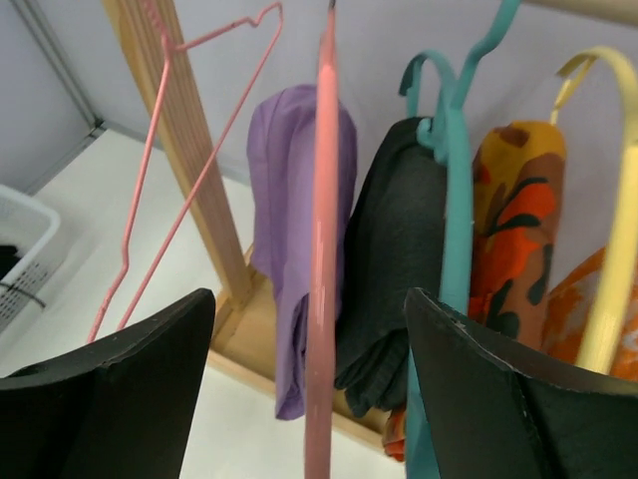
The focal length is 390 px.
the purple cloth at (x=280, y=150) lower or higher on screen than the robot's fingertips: higher
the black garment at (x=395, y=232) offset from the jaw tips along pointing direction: 10.5 centimetres
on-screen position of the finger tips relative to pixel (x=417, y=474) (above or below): above
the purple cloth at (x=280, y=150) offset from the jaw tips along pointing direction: 26.1 centimetres
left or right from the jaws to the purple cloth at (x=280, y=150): left
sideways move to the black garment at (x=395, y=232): 5.9 centimetres to the right
